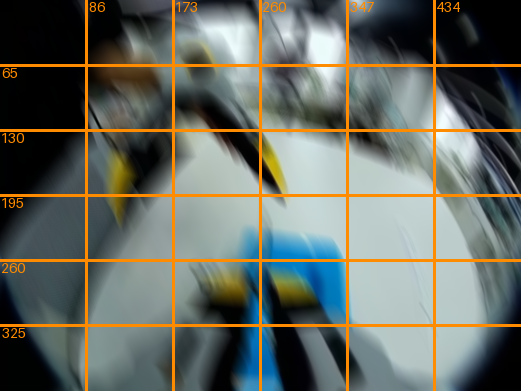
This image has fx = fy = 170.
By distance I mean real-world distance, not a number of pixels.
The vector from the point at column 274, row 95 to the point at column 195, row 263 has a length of 0.692 m.
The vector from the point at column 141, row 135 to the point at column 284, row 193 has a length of 0.278 m.
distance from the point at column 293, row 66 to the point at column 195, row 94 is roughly 0.707 m
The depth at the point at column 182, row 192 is 0.304 m.
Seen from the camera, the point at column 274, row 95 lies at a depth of 0.633 m.
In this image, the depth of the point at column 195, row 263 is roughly 0.214 m.
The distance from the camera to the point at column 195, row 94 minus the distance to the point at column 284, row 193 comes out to -0.204 m.
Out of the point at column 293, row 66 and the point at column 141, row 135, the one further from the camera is the point at column 293, row 66.
